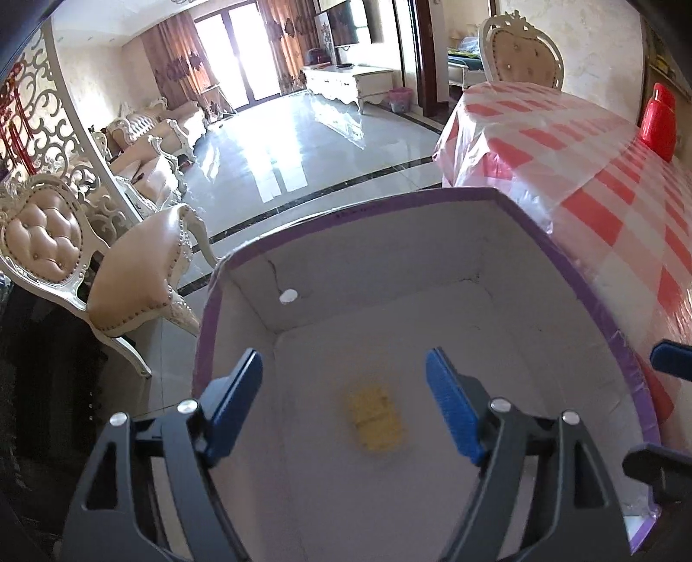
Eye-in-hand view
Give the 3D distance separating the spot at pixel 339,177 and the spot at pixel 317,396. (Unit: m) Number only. 1.69
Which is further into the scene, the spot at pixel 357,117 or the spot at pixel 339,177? spot at pixel 357,117
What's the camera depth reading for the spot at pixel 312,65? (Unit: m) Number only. 3.36
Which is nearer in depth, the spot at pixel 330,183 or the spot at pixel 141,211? spot at pixel 141,211
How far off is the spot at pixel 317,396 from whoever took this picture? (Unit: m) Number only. 0.23
